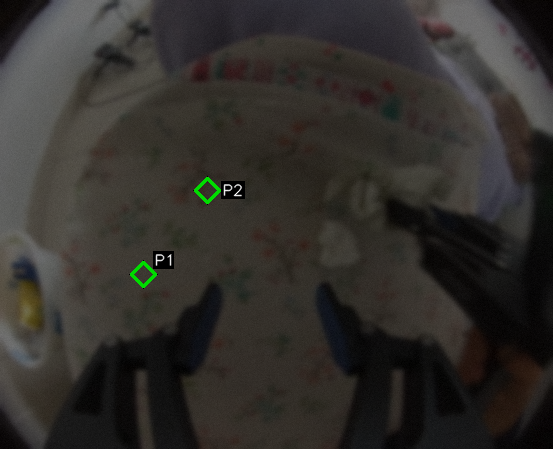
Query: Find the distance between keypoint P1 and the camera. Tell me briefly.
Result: The scene depth at keypoint P1 is 162 millimetres.
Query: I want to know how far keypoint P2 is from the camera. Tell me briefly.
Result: The depth of keypoint P2 is 194 millimetres.
